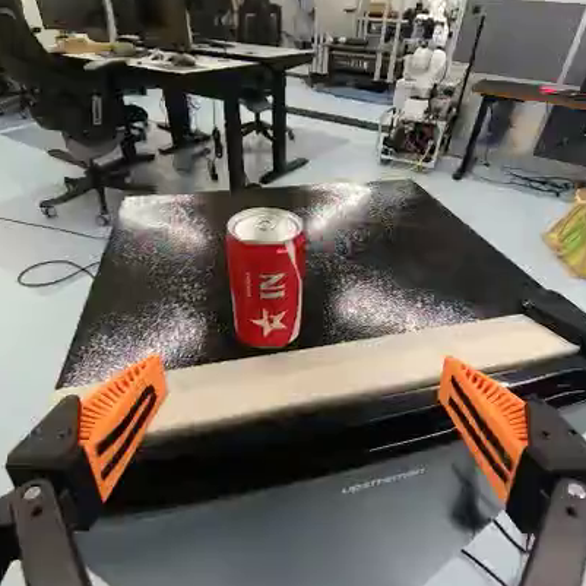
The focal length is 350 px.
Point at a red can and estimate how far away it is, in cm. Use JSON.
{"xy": [266, 284], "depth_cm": 26.0}
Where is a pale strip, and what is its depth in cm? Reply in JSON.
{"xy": [347, 374], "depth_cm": 27.7}
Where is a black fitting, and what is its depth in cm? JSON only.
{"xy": [580, 330], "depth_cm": 30.7}
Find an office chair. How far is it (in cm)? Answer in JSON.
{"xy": [70, 79], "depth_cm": 153.6}
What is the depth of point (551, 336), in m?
0.318
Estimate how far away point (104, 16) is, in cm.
210.8
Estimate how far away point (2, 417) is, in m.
1.044
